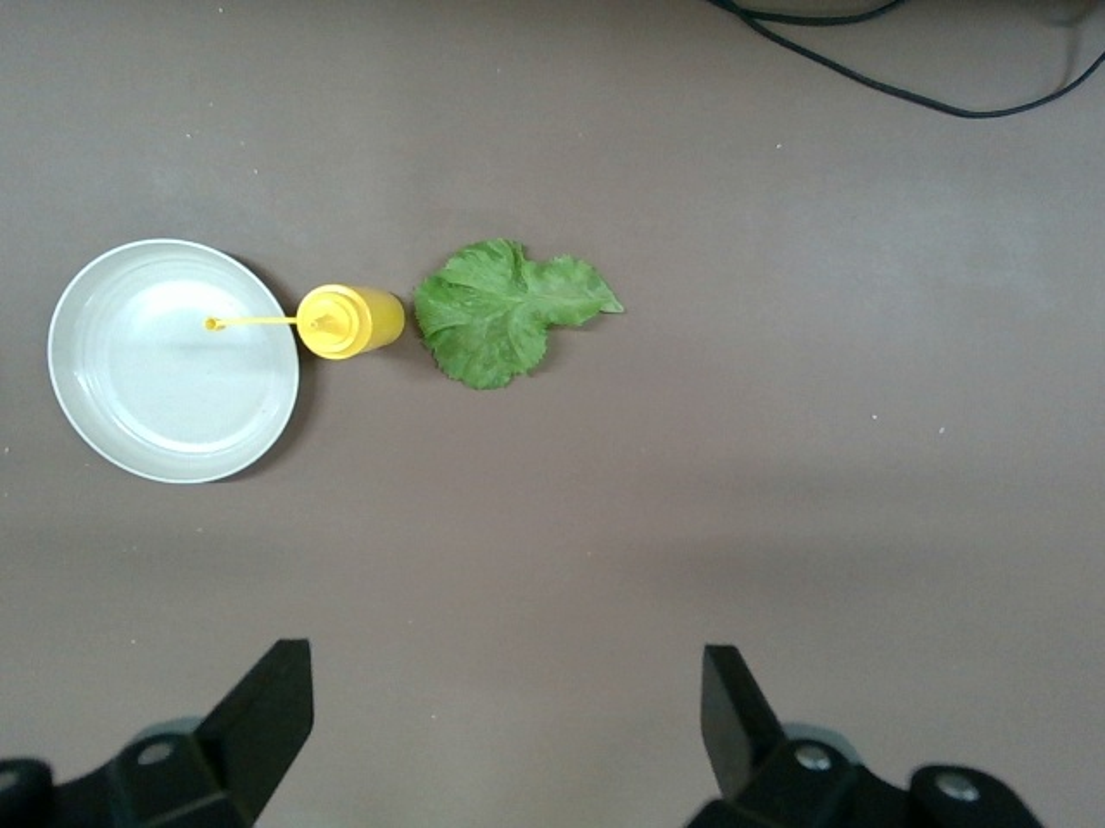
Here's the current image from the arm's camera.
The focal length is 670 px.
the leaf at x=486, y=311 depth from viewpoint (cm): 54.9
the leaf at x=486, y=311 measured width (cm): 14.0
